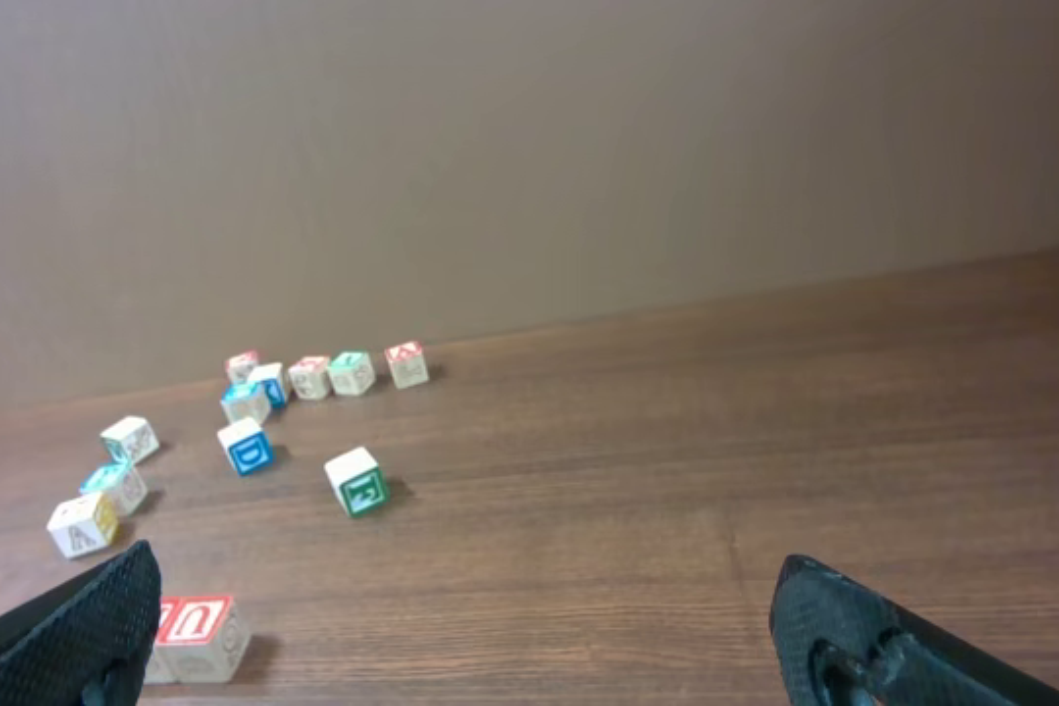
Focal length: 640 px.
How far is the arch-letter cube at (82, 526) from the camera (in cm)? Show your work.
True size ≈ 3.9 cm
Edges: (74, 500), (91, 552)
Size in the image = sqrt((91 - 74)^2 + (552 - 500)^2) = 55 px
Distance = focal length * true size / size in the image = 640 * 3.9 / 55 = 45.4 cm
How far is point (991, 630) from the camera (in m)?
0.26
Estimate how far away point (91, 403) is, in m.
0.70
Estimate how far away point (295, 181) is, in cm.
59.2
